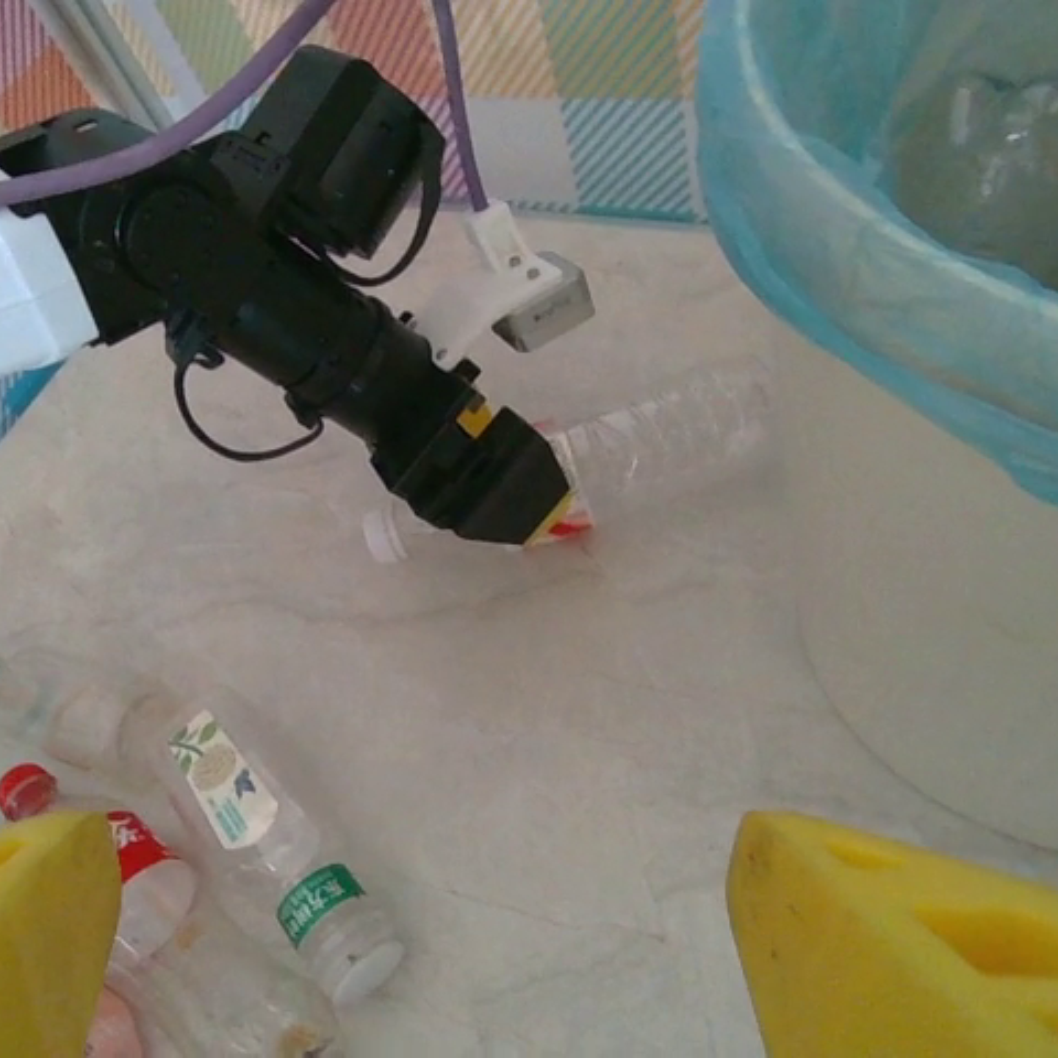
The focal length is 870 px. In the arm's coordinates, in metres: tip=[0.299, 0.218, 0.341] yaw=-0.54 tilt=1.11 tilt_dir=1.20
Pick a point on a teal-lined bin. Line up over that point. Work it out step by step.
Teal-lined bin: pixel (862, 197)
Going straight down, the gripper lands: below the picture
Gap right in the picture ≈ 0.079 m
Gap up in the picture ≈ 0.117 m
Picture right, in the arm's axes = (cos(yaw), sin(yaw)) = (cos(-0.54), sin(-0.54)) = (0.858, -0.514)
Picture up, in the arm's axes = (-sin(yaw), cos(yaw)) = (0.514, 0.858)
Move = gap right · picture right + gap up · picture up = 0.079 · (0.858, -0.514) + 0.117 · (0.514, 0.858) = (0.128, 0.060) m
Goal = tip + move = (0.299, 0.218) + (0.128, 0.060) = (0.427, 0.278) m
Distance to move = √(0.128² + 0.060²) = 0.141 m
Lined up already (within 0.02 m)? 0.141 ≥ 0.02, so no
